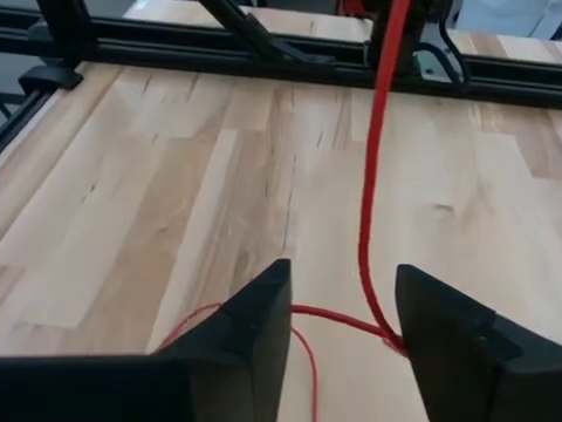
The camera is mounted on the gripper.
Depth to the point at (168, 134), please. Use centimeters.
37.6 cm
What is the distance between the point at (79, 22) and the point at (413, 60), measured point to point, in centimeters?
36.9 cm
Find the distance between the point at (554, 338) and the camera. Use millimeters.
248 mm
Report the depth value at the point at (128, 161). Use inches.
13.8 in
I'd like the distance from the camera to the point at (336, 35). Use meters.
0.513 m
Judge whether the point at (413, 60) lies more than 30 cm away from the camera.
yes
